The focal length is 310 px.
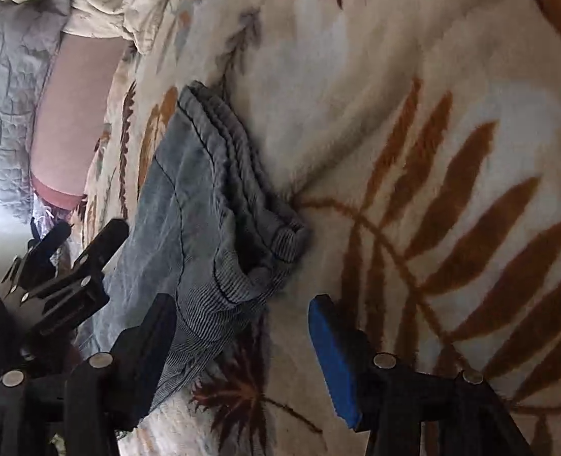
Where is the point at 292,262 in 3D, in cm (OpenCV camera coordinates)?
(0.5, 1.5, 13.4)

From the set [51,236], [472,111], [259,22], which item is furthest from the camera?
[51,236]

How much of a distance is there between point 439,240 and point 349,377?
0.051 meters

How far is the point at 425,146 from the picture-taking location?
95mm

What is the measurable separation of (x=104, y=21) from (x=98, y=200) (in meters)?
0.352

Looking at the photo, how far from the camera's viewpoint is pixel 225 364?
0.182 m

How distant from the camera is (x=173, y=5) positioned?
0.324 metres

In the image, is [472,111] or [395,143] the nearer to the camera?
[472,111]

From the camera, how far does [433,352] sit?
3.58 inches

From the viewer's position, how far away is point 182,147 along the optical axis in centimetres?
20.3

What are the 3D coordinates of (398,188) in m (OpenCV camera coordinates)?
(0.042, -0.013, 0.104)

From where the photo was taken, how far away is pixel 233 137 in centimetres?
17.4

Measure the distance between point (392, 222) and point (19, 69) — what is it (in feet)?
2.264

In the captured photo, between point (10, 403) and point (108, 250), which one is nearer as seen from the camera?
point (10, 403)

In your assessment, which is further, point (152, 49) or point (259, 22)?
point (152, 49)

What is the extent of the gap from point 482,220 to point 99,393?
11.4 cm

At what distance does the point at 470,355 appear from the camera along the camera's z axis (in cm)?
8.1

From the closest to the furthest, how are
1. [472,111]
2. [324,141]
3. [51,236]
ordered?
[472,111], [324,141], [51,236]

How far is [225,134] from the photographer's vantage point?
176 millimetres

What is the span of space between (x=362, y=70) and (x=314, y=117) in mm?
32

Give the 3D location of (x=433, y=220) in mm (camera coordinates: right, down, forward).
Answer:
(50, -2, 94)

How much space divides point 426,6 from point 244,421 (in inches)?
8.81

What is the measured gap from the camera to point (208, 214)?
174mm
